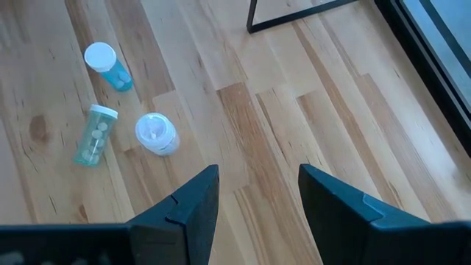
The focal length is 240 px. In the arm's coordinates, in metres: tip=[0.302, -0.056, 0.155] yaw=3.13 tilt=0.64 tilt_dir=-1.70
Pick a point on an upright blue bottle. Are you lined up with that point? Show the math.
Upright blue bottle: pixel (110, 66)
Going straight down, the gripper lands at: (237, 188)
Error right in the image: about -0.126 m
Error up in the image: about 0.109 m
Image right, in the arm's axes = (cos(yaw), sin(yaw)) = (cos(3.13), sin(3.13)) = (-1.000, 0.012)
Image up, in the arm's axes = (-sin(yaw), cos(yaw)) = (-0.012, -1.000)
Move = error right * image right + error up * image up = -0.126 * (-1.000, 0.012) + 0.109 * (-0.012, -1.000) = (0.125, -0.111) m
Goal = tip + move = (0.302, -0.056) + (0.125, -0.111) = (0.427, -0.167) m
Distance to move = sqrt(0.125^2 + (-0.111)^2) = 0.167 m
Lined up (within 0.02 m)? 0.167 >= 0.02, so no
